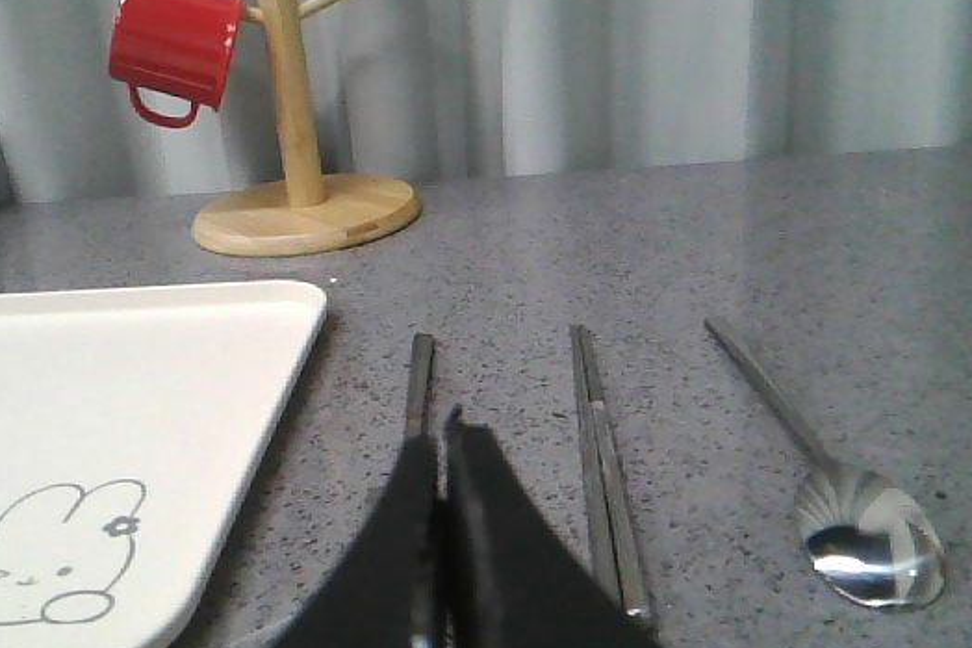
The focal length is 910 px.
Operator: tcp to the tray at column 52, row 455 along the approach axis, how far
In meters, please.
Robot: The tray is 0.198 m ahead.
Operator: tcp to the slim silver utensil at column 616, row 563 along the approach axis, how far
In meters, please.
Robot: The slim silver utensil at column 616, row 563 is 0.119 m ahead.
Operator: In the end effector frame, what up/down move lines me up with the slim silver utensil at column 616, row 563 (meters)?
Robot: 0.107 m down relative to the gripper axis.
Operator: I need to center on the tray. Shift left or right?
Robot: Left!
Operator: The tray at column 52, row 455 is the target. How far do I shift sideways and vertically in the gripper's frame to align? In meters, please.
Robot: It's 0.147 m left and 0.123 m down in the gripper's frame.
